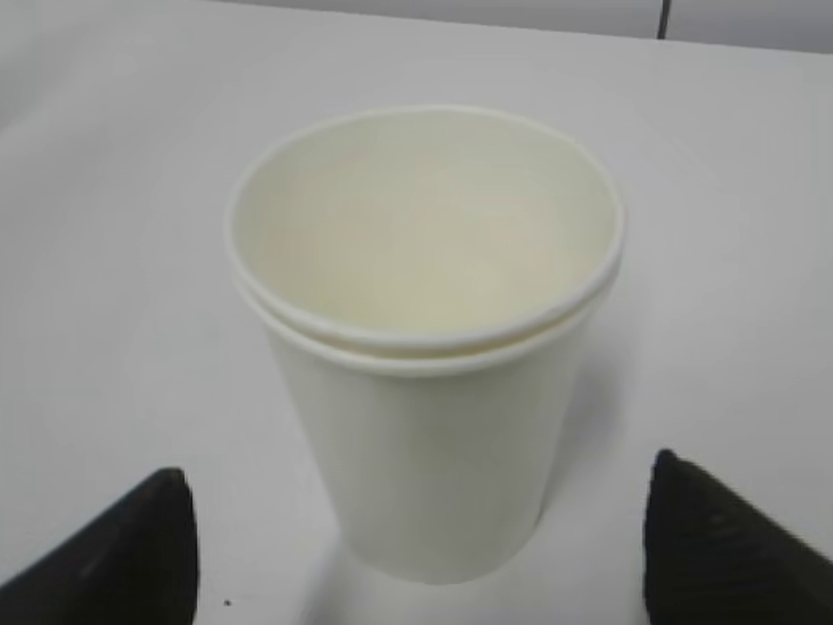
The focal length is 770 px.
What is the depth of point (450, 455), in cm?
14.1
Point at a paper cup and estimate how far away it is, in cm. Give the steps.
Pixel: (426, 253)
Edge pixels: (373, 112), (540, 505)
Size in the image = √((540 − 373)² + (505 − 112)²) = 427 px
Actual size ≈ 9.6 cm
Distance from the camera = focal length × actual size / size in the image = 770 × 9.6 / 427 = 17.3 cm
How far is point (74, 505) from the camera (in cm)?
20.3
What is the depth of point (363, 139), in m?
0.159
